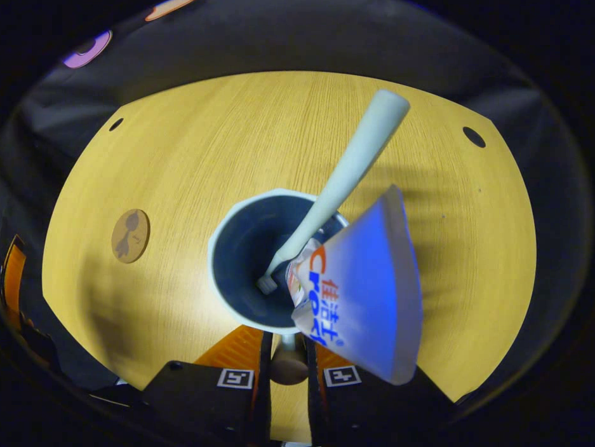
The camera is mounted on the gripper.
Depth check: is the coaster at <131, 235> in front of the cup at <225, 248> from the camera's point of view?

no

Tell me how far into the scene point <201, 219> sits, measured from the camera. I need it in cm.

21.1 centimeters

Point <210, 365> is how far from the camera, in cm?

6.7 centimeters

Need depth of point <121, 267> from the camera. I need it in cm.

19.8 centimeters

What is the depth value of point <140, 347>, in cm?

16.0 centimeters

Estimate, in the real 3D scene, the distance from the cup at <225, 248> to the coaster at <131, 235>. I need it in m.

0.211 meters

